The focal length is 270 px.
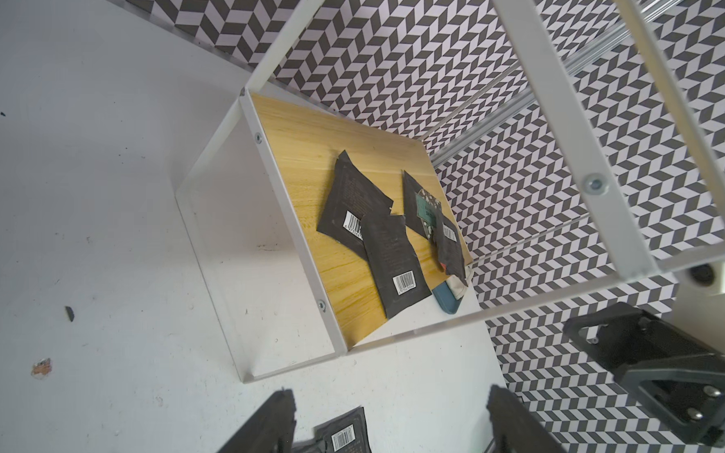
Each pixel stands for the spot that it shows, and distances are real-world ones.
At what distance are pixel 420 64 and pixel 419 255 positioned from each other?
17.88 inches

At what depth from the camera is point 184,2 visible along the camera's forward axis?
389 millimetres

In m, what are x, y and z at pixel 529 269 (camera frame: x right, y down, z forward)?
(0.481, 0.117, 0.769)

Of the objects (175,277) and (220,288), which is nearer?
(175,277)

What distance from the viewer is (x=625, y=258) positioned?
0.342ft

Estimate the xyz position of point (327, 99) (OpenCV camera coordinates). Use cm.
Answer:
(-7.3, -25.5, 60.2)

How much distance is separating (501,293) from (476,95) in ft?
1.76

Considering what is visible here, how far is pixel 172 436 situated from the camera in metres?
0.24

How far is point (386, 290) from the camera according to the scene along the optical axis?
24.8cm

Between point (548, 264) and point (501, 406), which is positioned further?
point (548, 264)

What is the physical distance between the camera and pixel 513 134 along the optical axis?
805 millimetres

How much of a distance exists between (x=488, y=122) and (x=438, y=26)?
40.2 cm

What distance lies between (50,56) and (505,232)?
3.027ft

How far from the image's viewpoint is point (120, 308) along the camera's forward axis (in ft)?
0.82

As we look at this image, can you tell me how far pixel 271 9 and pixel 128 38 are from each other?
188mm

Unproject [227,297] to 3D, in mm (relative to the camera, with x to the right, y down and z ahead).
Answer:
(-152, 76, 315)

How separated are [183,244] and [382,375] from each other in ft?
1.08

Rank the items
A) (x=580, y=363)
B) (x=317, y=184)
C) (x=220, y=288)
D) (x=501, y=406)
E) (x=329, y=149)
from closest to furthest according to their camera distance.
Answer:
(x=501, y=406) < (x=317, y=184) < (x=329, y=149) < (x=220, y=288) < (x=580, y=363)

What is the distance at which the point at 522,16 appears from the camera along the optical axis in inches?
4.46

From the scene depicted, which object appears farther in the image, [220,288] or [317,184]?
[220,288]

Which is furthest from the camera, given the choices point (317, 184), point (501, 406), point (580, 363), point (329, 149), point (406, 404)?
point (580, 363)

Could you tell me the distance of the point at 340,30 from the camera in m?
0.48

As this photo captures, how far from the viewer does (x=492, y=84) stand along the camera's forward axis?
708mm
